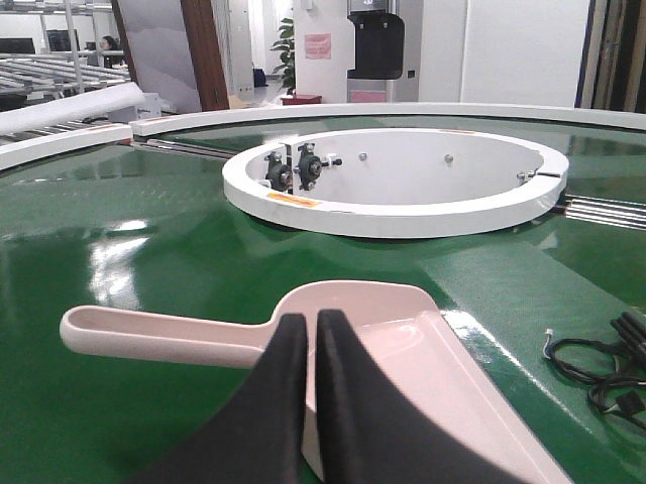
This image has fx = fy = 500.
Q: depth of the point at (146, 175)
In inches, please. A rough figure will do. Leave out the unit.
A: 39
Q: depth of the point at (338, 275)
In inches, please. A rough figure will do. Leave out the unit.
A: 22
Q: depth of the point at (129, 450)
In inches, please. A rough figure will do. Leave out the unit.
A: 13
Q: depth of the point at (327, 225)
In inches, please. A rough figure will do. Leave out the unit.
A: 25
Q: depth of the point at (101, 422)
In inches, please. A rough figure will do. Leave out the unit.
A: 14
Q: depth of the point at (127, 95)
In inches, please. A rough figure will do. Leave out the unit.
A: 69
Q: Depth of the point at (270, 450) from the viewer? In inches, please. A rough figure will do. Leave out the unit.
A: 3
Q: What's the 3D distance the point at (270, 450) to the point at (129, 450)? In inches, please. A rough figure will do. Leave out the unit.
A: 12
